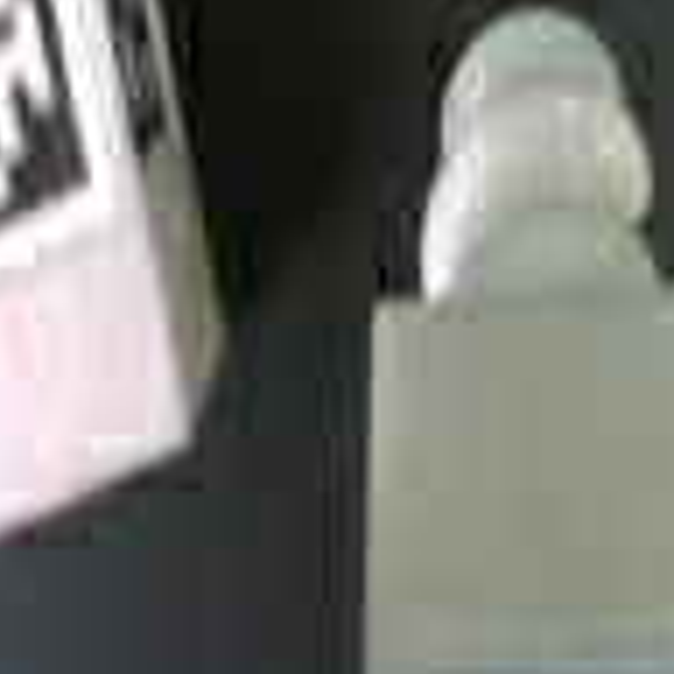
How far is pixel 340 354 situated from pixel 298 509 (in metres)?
0.016

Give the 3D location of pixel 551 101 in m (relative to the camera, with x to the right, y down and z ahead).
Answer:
(0.019, -0.012, 0.095)

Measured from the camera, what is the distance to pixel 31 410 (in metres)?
0.148

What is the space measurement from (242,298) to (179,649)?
3.5cm

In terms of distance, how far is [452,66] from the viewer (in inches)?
6.76

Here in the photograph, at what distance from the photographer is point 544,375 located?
83mm

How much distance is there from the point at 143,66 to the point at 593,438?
9.2 centimetres

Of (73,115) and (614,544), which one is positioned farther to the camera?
(73,115)

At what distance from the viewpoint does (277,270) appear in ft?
0.582

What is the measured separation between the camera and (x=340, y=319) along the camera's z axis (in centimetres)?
17.8

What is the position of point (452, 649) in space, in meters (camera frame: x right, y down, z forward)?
(0.008, 0.012, 0.078)

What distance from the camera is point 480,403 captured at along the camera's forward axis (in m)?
0.083

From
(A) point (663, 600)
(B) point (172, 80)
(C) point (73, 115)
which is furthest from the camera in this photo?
(B) point (172, 80)

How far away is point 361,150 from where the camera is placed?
0.572 ft

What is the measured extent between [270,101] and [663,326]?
100mm

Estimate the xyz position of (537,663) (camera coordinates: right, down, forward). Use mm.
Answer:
(14, 13, 76)

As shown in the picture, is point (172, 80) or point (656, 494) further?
point (172, 80)

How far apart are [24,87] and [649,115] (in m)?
0.092

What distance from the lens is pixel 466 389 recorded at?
0.084 m

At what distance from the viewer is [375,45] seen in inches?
6.77

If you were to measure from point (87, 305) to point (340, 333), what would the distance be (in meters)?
0.045

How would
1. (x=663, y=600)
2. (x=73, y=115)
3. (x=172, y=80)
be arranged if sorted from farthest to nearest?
(x=172, y=80)
(x=73, y=115)
(x=663, y=600)

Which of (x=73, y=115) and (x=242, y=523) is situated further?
(x=242, y=523)
